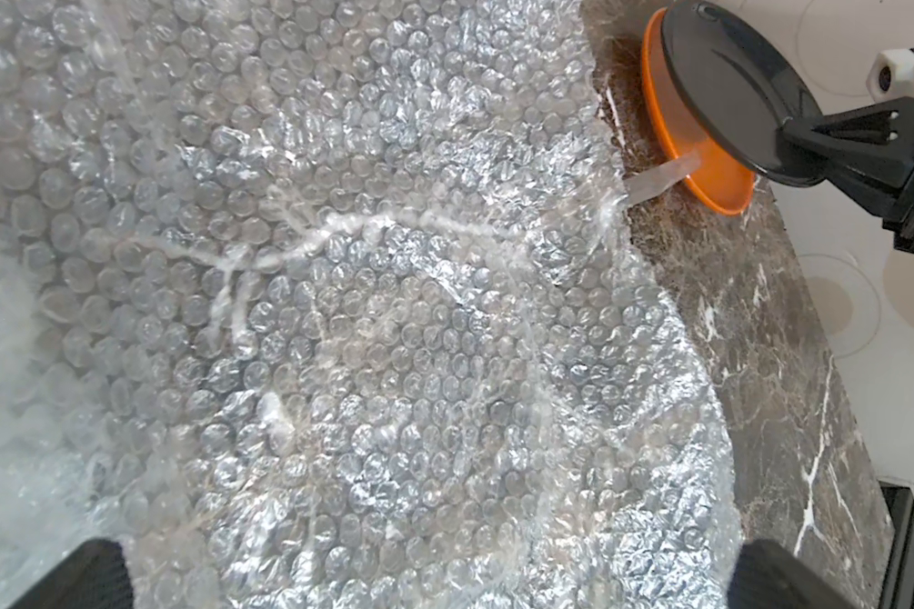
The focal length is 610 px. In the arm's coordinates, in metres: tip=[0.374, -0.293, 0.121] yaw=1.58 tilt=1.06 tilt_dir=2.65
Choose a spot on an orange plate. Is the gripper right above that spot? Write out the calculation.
Orange plate: pixel (720, 181)
Where the gripper would land: (178, 546)
Offset right in the image ~ 0.341 m
Offset up in the image ~ 0.208 m
Image right, in the arm's axes = (cos(yaw), sin(yaw)) = (cos(1.58), sin(1.58)) = (-0.009, 1.000)
Image up, in the arm's axes = (-sin(yaw), cos(yaw)) = (-1.000, -0.009)
Move = offset right * image right + offset up * image up = 0.341 * (-0.009, 1.000) + 0.208 * (-1.000, -0.009) = (-0.211, 0.339) m
Target = tip + move = (0.374, -0.293) + (-0.211, 0.339) = (0.163, 0.046) m
Length of the move = sqrt((-0.211)**2 + 0.339**2) = 0.399 m
Lined up (within 0.02 m)? 0.399 >= 0.02, so no
